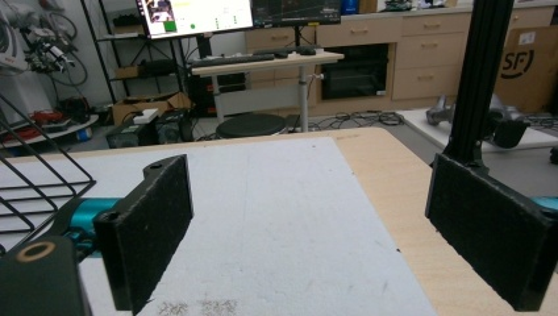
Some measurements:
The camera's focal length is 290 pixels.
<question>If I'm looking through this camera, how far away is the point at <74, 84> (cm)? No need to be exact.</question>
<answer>302 cm.</answer>
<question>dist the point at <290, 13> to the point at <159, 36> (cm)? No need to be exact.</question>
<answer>78 cm.</answer>
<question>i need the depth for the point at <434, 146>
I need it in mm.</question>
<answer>1876 mm.</answer>
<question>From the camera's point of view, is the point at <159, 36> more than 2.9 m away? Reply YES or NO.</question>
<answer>NO.</answer>
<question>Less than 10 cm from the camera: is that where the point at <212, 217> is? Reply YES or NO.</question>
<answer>NO.</answer>
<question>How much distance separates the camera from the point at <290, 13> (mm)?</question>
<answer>1741 mm.</answer>
